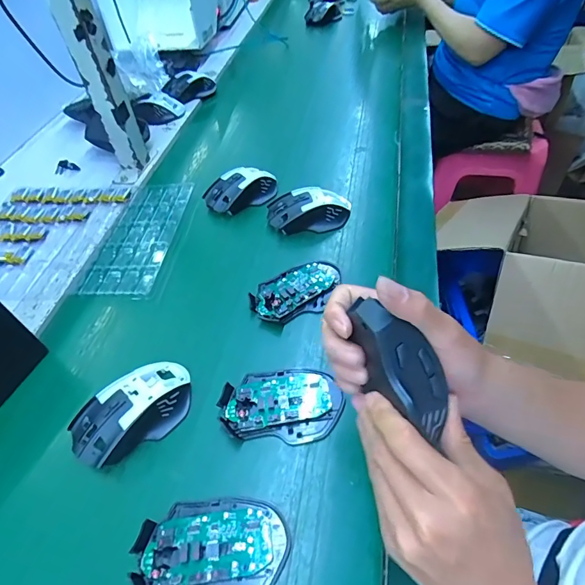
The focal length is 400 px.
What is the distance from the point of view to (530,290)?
2.189 ft

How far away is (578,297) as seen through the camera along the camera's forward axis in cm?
63.8

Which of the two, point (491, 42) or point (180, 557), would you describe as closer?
point (180, 557)

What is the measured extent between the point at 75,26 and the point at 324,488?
0.618m

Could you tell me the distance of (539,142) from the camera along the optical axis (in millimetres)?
1073

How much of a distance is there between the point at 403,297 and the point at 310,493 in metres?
0.203

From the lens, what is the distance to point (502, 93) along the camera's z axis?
0.984 metres

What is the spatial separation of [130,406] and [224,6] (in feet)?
3.648

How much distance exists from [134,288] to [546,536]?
53.0 centimetres

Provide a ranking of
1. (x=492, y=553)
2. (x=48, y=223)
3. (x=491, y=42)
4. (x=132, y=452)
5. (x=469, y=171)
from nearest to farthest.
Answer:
(x=492, y=553), (x=132, y=452), (x=48, y=223), (x=491, y=42), (x=469, y=171)

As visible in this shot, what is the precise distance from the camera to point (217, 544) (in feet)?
1.026

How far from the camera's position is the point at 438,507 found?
0.212 m

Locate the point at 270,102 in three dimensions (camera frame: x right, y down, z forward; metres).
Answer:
(-0.057, -0.492, 1.049)

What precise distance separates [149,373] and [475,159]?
1061 mm

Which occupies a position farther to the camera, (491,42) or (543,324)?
(491,42)

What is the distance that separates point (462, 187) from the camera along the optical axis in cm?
119.8

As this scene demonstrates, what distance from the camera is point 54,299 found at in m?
0.505

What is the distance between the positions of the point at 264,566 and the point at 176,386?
0.171m

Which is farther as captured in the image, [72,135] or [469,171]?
[469,171]

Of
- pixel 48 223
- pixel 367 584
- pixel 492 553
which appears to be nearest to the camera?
pixel 492 553

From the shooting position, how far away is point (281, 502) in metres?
0.335

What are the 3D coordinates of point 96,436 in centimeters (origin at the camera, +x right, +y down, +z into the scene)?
(-17.6, 12.9, 36.2)

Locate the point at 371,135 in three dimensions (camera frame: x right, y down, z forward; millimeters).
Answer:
(137, -272, 701)
